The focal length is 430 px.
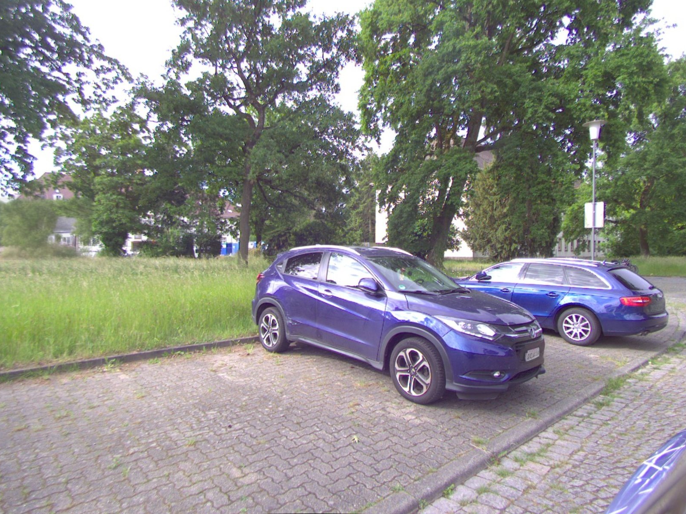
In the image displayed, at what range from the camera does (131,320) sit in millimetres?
6115

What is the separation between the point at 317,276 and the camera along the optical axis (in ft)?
18.8

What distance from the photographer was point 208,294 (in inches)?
309

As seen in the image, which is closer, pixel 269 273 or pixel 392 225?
pixel 269 273

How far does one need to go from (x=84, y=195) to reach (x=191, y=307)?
151ft

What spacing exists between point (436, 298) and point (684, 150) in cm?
5550

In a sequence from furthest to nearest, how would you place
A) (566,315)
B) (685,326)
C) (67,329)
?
1. (685,326)
2. (566,315)
3. (67,329)

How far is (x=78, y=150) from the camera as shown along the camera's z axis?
142ft

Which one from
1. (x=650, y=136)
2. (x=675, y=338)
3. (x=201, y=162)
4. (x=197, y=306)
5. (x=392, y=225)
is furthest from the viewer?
(x=650, y=136)

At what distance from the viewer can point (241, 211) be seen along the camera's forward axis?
23399 mm

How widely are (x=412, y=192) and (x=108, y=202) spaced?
31.1 m

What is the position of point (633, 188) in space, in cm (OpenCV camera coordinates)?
(3107, -710, 4789)

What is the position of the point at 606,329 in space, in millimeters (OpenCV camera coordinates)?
(4415, 1170, 7498)

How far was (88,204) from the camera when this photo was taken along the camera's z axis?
40732 millimetres

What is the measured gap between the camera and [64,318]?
18.9 ft

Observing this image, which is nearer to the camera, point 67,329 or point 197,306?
point 67,329

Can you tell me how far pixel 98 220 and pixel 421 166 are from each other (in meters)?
32.6

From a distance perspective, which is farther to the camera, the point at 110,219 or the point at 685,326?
the point at 110,219

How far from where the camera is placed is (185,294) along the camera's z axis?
7.41 m

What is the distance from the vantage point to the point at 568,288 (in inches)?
309

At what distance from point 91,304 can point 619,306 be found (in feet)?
28.4

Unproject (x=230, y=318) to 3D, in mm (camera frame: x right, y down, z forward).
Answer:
(-1977, 1044, 7377)

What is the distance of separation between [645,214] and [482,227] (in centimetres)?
1761
